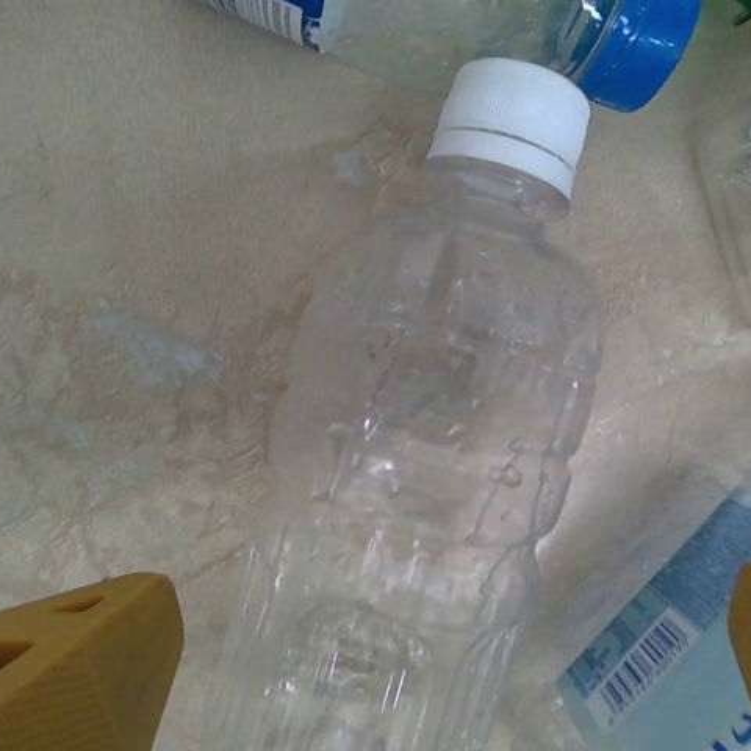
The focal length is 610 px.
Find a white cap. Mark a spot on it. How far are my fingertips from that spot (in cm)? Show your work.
Where the fingertips would meet: at (449, 594), depth ~ 9.4 cm
White cap: at (518, 116), depth ~ 11.6 cm
Ahead = object depth - fingertip depth = 11.6 - 9.4 = 2.2 cm
Right of the fingertips ~ 1.3 cm
Down from the fingertips ~ -8.3 cm
Distance = sqrt(ahead**2 + right**2 + down**2) = sqrt(2.2**2 + 1.3**2 + (-8.3)**2) = 8.7 cm
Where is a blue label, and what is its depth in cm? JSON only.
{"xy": [657, 681], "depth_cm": 14.4}
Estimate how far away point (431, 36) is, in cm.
11.8
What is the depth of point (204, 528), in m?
0.16
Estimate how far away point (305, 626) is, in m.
0.15
